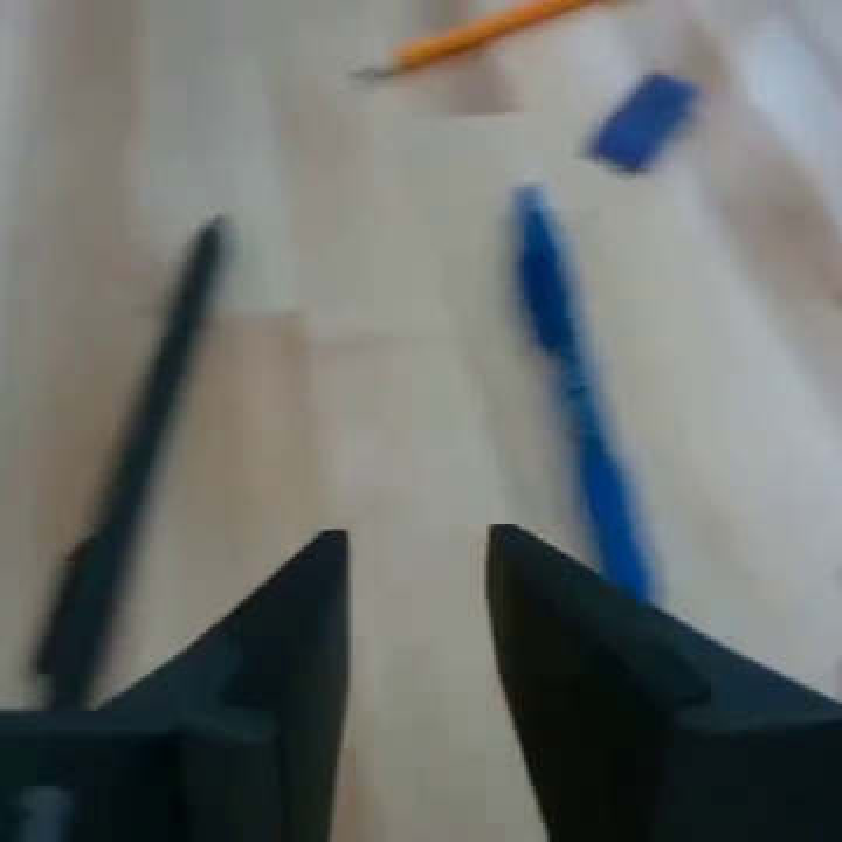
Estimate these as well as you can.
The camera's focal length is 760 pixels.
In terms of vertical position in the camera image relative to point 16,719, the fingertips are further up.
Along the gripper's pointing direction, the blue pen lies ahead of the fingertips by 96 mm.
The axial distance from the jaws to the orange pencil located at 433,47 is 195 mm.
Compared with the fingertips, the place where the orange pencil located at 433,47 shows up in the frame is higher.
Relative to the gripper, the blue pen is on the right.
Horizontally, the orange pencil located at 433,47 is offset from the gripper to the right.
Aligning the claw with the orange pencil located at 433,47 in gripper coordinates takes 20 mm to the right and 90 mm up.
